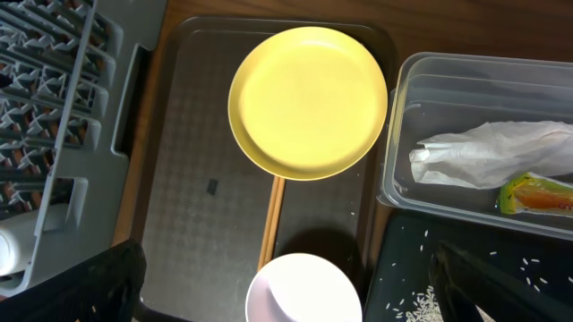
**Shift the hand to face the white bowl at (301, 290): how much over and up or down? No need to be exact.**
2cm right, 21cm down

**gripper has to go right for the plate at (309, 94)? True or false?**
True

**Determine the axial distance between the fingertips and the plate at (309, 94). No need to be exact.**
29cm

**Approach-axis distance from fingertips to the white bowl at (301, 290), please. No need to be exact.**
17cm

